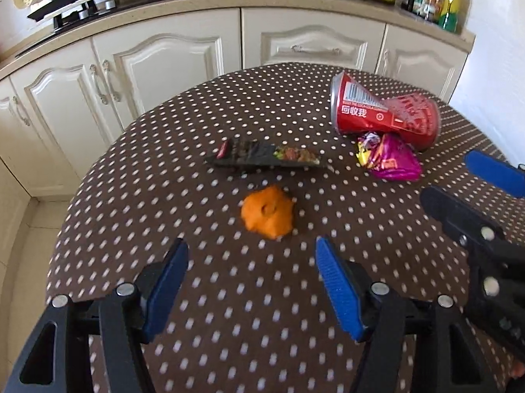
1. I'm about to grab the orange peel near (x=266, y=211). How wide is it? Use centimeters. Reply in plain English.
To grasp the orange peel near (x=266, y=211), the gripper must open about 3.8 centimeters.
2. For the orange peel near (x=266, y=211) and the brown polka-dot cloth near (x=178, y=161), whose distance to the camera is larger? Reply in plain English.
Between the brown polka-dot cloth near (x=178, y=161) and the orange peel near (x=266, y=211), the one that lies farther from the camera is the brown polka-dot cloth.
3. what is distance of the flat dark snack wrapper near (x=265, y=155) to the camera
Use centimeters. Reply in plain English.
Measured from the camera, the flat dark snack wrapper near (x=265, y=155) is 18.2 centimeters away.
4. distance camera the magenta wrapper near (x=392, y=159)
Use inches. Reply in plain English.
The magenta wrapper near (x=392, y=159) is at a depth of 6.5 inches.
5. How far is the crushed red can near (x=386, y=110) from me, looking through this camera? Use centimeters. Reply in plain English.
The crushed red can near (x=386, y=110) lies at roughly 16.2 centimeters from the camera.
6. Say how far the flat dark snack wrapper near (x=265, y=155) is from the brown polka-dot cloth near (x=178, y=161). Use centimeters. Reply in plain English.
The 3D distance between the flat dark snack wrapper near (x=265, y=155) and the brown polka-dot cloth near (x=178, y=161) comes to 7.3 centimeters.
